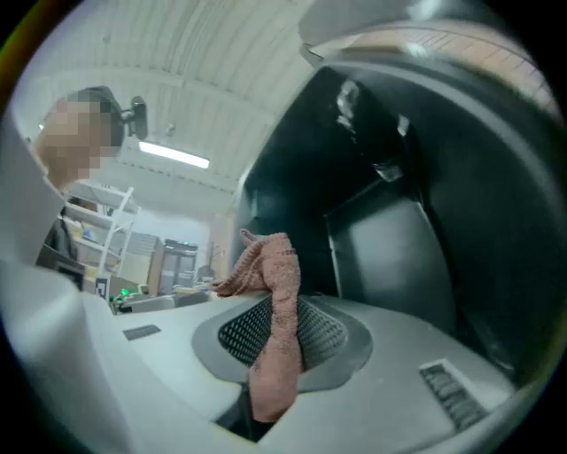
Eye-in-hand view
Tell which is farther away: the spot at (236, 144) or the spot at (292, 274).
The spot at (236, 144), it's more distant.
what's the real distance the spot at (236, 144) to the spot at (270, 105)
It's about 33.4 inches.
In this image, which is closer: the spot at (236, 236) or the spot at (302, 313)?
That would be the spot at (302, 313).
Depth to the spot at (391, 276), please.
The depth is 10.4 inches.
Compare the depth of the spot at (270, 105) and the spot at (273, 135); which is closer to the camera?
The spot at (273, 135) is the nearer one.
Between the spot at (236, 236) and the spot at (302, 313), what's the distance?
9.1 inches
